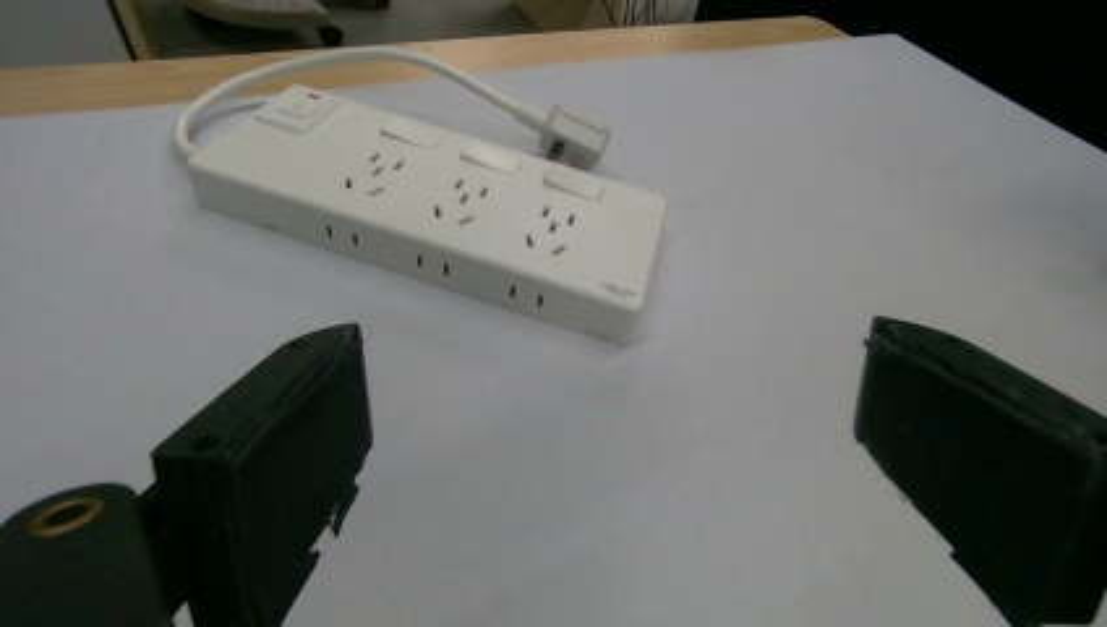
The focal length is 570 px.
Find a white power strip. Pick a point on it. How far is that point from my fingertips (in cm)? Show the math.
Where the fingertips would meet: pixel (602, 351), depth ≈ 11.4 cm
White power strip: pixel (458, 212), depth ≈ 25.8 cm
Forward = object depth - fingertip depth = 25.8 - 11.4 = 14.4 cm
Right of the fingertips ≈ -5.3 cm
Down from the fingertips ≈ -5.3 cm
Distance = √(forward² + right² + down²) = √(14.4² + (-5.3)² + (-5.3)²) = 16.2 cm
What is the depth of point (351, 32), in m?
1.735
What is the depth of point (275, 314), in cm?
23.6
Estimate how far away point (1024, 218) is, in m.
0.389
